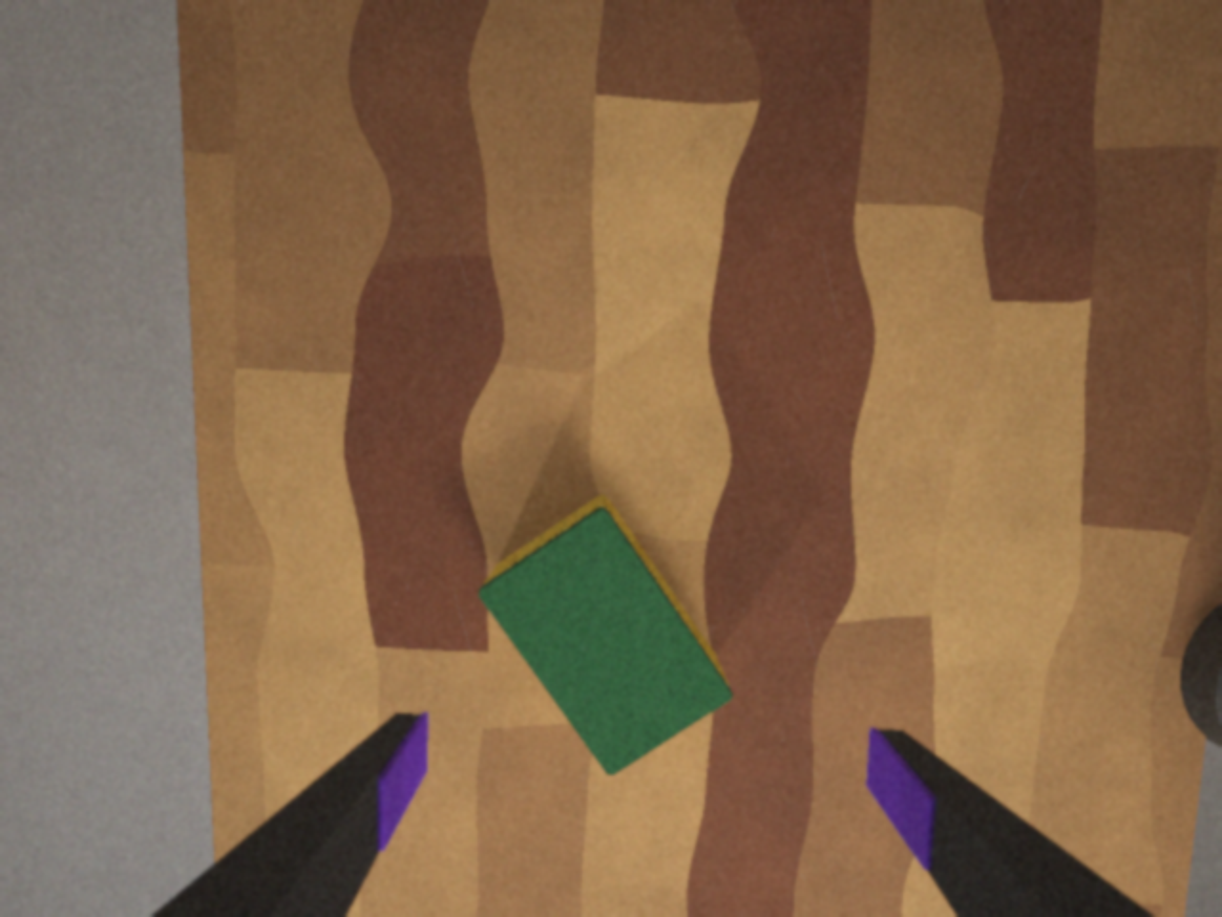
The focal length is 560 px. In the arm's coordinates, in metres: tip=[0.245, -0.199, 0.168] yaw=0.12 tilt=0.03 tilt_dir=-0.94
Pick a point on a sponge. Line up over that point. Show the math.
Sponge: at (606, 637)
Spot straight below the gripper: (630, 604)
Error right in the picture ≈ -0.010 m
Error up in the picture ≈ -0.014 m
Picture right, in the arm's axes = (cos(yaw), sin(yaw)) = (cos(0.12), sin(0.12)) = (0.993, 0.120)
Picture up, in the arm's axes = (-sin(yaw), cos(yaw)) = (-0.120, 0.993)
Move = error right × picture right + error up × picture up = -0.010 × (0.993, 0.120) + (-0.014) × (-0.120, 0.993) = (-0.008, -0.015) m
Goal = tip + move = (0.245, -0.199) + (-0.008, -0.015) = (0.237, -0.214) m
Distance to move = √((-0.008)² + (-0.015)²) = 0.017 m
Lined up before the move (within 0.02 m)? 0.017 < 0.02, so yes
